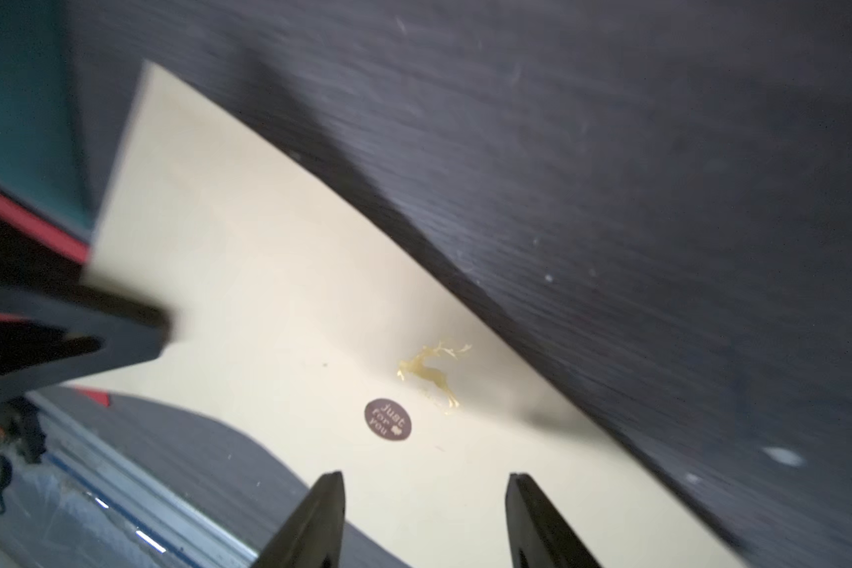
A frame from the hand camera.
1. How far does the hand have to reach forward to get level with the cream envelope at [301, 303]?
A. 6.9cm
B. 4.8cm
B.
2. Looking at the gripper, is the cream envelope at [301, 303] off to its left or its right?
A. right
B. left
B.
